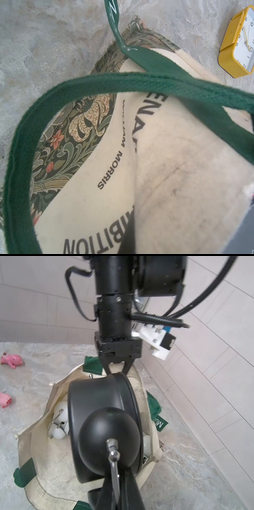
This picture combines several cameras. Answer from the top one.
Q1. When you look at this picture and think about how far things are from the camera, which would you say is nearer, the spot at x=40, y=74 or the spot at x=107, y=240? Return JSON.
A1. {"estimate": "spot at x=107, y=240"}

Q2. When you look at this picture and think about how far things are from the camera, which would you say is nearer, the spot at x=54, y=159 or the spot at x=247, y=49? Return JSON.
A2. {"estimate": "spot at x=54, y=159"}

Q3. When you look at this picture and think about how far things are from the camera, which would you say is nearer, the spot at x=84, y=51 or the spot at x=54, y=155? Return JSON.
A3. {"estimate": "spot at x=54, y=155"}

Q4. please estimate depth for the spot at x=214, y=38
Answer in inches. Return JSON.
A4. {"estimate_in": 14.6}

